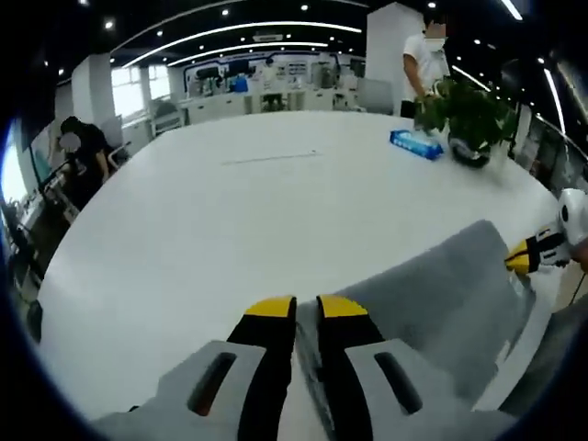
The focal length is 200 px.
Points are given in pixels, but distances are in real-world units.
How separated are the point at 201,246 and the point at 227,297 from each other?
0.09 meters

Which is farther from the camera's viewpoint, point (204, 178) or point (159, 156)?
point (159, 156)

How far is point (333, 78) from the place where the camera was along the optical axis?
2883 mm

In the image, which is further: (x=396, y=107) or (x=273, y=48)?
(x=273, y=48)

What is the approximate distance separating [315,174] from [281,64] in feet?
18.68

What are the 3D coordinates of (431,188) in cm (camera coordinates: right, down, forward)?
(27.5, -5.4, 34.5)

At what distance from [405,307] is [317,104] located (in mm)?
2801

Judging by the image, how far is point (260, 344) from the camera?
0.201ft

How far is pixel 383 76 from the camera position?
269.1 cm

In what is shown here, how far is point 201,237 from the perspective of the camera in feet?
0.79

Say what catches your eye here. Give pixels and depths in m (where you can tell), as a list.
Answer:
- plant (469, 114)
- towel (441, 294): 0.164 m

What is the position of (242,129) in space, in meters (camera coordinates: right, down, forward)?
(-0.223, -0.318, 0.659)

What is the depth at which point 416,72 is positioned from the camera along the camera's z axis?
3.375ft

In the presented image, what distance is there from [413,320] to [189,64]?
6818 millimetres

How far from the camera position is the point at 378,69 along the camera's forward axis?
2.76m

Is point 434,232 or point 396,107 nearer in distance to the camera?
point 434,232

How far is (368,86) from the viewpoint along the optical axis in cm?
202.2

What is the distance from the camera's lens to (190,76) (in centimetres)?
401.3
